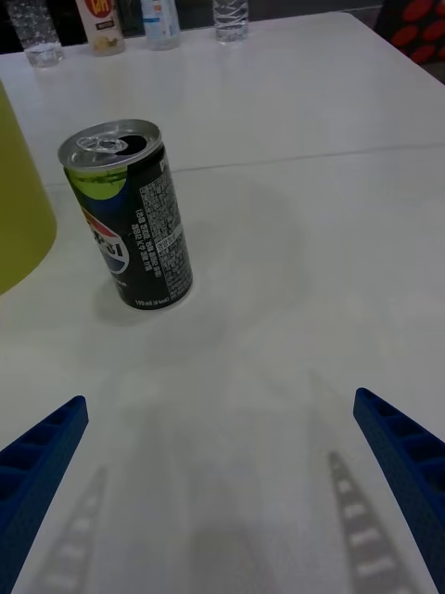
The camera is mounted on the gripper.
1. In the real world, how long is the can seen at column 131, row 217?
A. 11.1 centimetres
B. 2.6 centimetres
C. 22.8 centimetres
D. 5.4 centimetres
A
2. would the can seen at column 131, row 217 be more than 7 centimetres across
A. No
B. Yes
A
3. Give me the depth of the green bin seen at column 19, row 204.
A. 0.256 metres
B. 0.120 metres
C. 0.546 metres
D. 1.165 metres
A
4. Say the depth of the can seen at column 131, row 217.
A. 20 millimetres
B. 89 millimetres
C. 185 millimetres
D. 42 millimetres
C
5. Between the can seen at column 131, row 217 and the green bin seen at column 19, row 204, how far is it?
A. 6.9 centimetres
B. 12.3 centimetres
B
